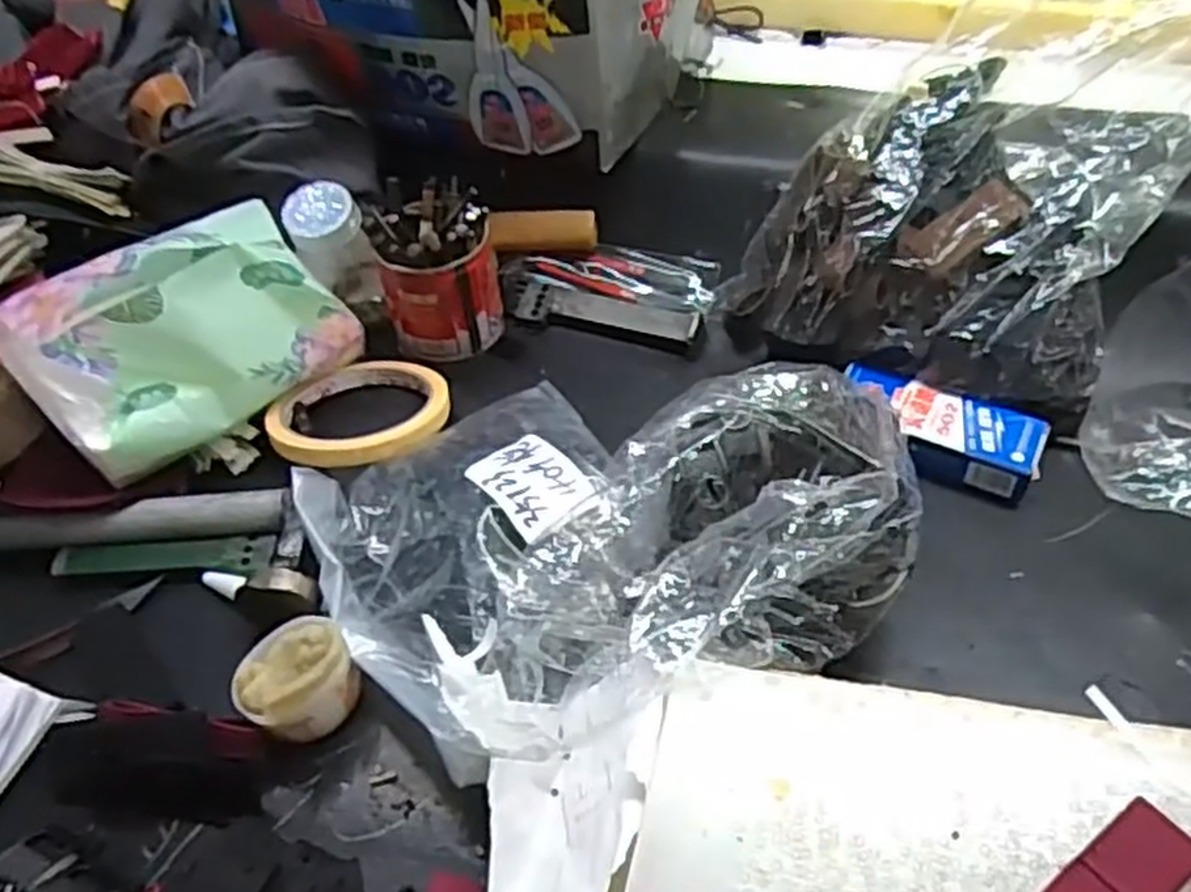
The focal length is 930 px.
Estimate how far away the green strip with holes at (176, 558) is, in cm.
44.2
